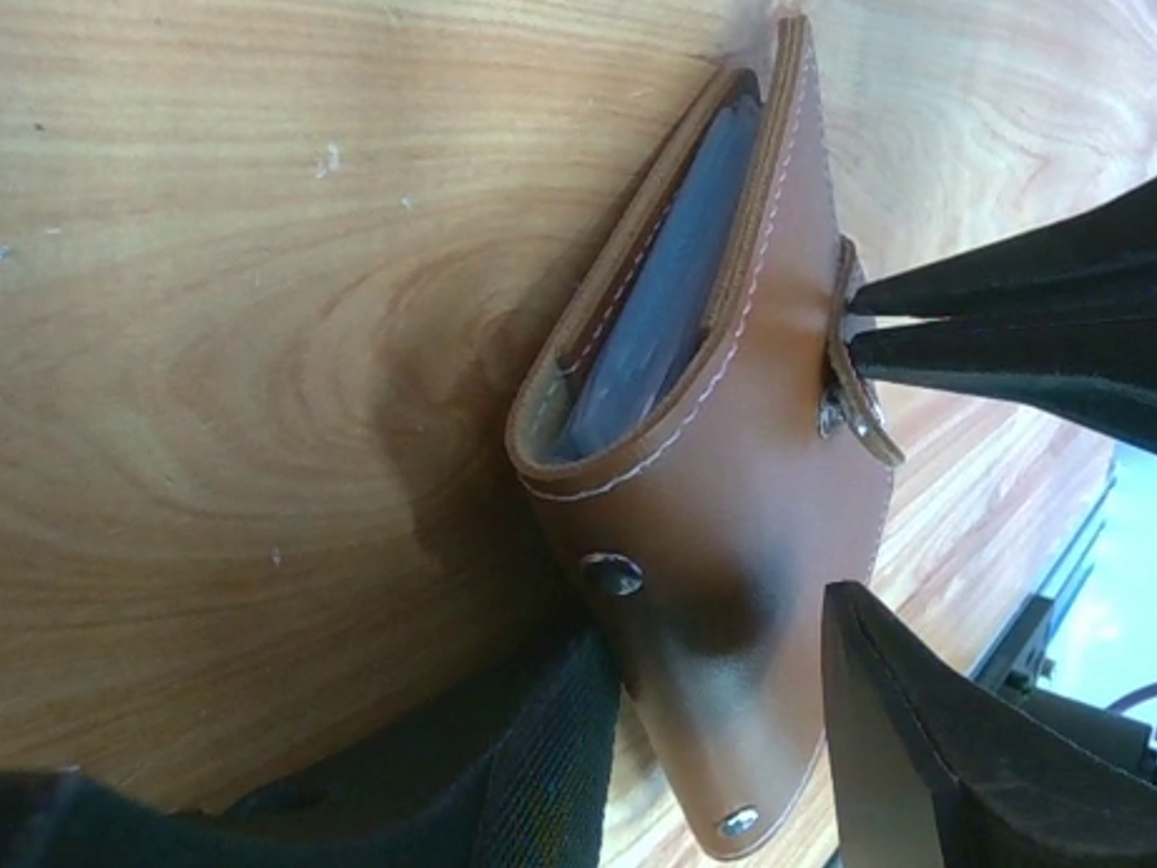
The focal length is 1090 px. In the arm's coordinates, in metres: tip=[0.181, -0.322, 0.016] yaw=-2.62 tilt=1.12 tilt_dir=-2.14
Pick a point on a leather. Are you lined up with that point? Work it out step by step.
Leather: at (736, 495)
Spot straight below the gripper: (709, 602)
Gap right in the picture ≈ -0.014 m, ignoring height (the point only appears right of the landing spot because of the viewpoint)
Gap up in the picture ≈ 0.025 m
Picture right, in the arm's axes = (cos(yaw), sin(yaw)) = (cos(-2.62), sin(-2.62)) = (-0.867, -0.498)
Picture up, in the arm's axes = (-sin(yaw), cos(yaw)) = (0.498, -0.867)
Move = gap right * picture right + gap up * picture up = -0.014 * (-0.867, -0.498) + 0.025 * (0.498, -0.867) = (0.025, -0.015) m
Target = tip + move = (0.181, -0.322) + (0.025, -0.015) = (0.206, -0.337) m
Distance to move = sqrt(0.025^2 + (-0.015)^2) = 0.029 m
Lined up (within 0.02 m)? 0.029 >= 0.02, so no
